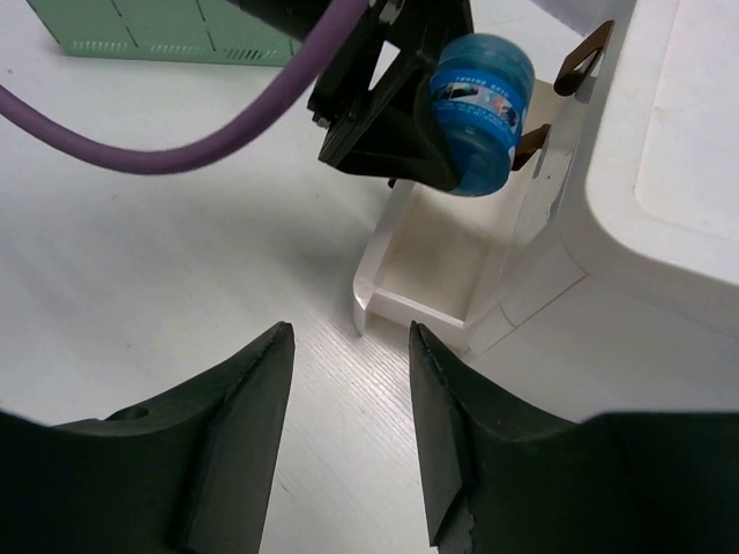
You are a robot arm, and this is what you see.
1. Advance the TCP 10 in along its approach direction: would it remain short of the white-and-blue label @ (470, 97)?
No
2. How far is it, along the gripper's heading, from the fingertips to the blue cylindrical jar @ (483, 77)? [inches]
5.8 in
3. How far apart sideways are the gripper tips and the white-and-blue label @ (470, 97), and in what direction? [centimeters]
5.7 cm right
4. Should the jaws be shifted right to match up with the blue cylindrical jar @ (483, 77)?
Yes
